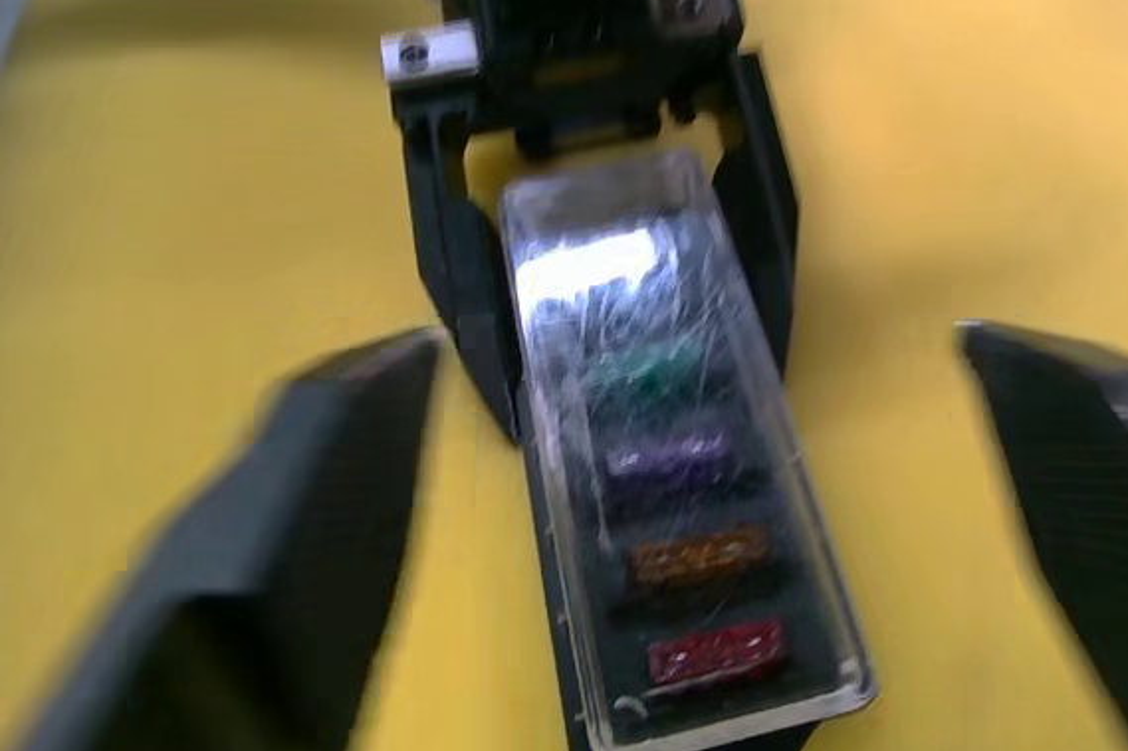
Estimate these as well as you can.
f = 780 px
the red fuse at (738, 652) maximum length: 1.9 centimetres
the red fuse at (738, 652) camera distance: 11.1 centimetres
